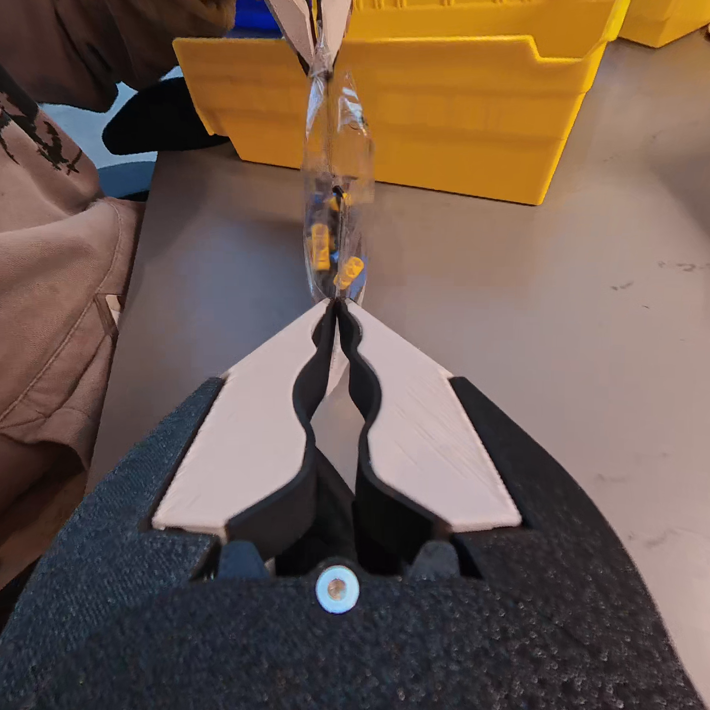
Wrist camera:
### Estimate the distance from the camera to the spot at pixel (643, 236).
(A) 51.4 centimetres (B) 241.9 centimetres (C) 23.7 centimetres (D) 111.5 centimetres
(C) 23.7 centimetres

### Report the depth value at the spot at pixel (368, 317).
(A) 12.0 centimetres (B) 24.1 centimetres (C) 6.0 centimetres
(A) 12.0 centimetres

### Where along the depth axis is the spot at pixel (670, 503), counting from the camera?
(A) 152.5 centimetres (B) 72.6 centimetres (C) 34.5 centimetres (D) 16.4 centimetres
(D) 16.4 centimetres

### Need to know if the spot at pixel (63, 413) is further from the camera than the spot at pixel (352, 198).
(A) Yes (B) No
(A) Yes

